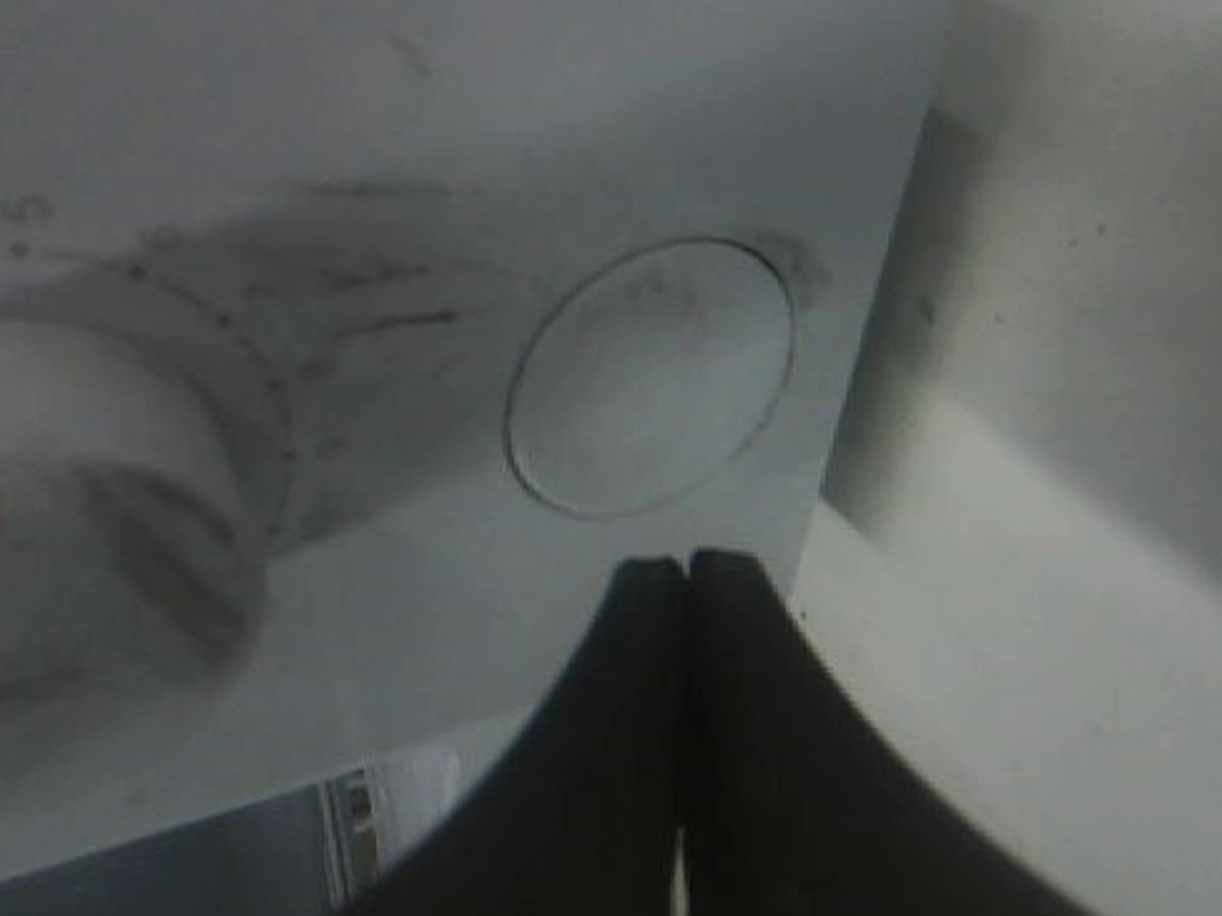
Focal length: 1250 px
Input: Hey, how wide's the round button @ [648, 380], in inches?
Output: I'd put it at 1.5 inches.
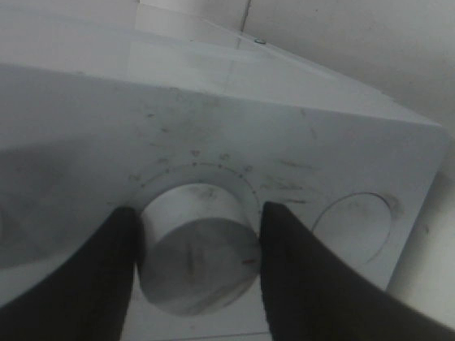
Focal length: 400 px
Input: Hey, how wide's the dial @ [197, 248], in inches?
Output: I'd put it at 1.3 inches.
